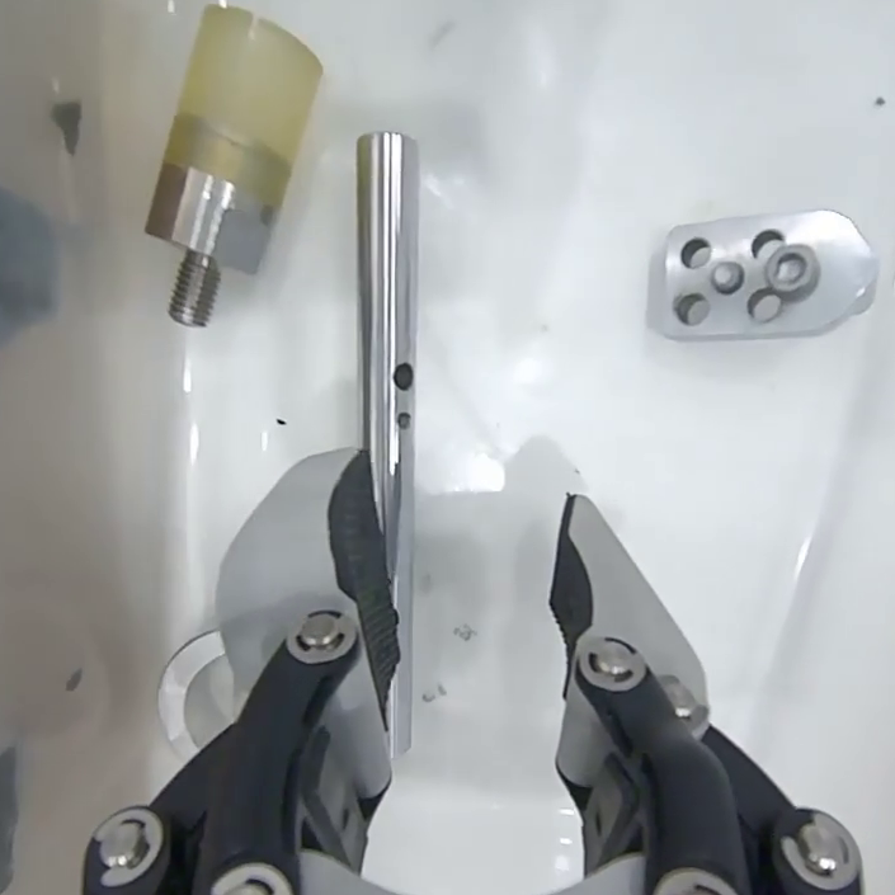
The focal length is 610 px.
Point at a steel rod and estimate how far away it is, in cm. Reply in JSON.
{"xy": [387, 340], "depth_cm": 13.4}
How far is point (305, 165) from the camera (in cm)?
13.3
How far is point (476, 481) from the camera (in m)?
0.15
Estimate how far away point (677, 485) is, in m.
0.15
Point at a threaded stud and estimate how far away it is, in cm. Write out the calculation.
Pixel: (231, 164)
Endpoints: (183, 321), (268, 22)
Span in pixels = √((268 - 183)² + (321 - 22)²) = 311 px
Real span ≈ 6.0 cm
Distance = focal length · real span / span in pixels = 610 · 6.0 / 311 = 11.8 cm
